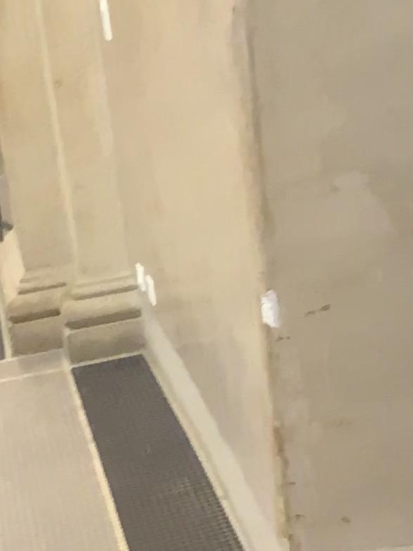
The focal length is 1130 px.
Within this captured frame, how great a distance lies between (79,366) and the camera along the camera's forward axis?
12.8 feet

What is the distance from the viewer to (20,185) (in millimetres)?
4000

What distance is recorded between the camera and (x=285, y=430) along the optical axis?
2212 mm

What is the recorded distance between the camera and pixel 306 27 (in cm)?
195

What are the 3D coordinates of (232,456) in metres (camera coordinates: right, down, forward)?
(0.06, 0.41, 2.62)

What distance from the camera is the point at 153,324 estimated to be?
355 centimetres

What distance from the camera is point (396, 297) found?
2110mm

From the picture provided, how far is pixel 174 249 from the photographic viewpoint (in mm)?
2904

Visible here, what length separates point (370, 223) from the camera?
6.77 ft

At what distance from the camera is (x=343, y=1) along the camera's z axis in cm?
194

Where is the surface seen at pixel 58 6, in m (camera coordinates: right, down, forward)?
(-0.48, -0.88, 3.66)
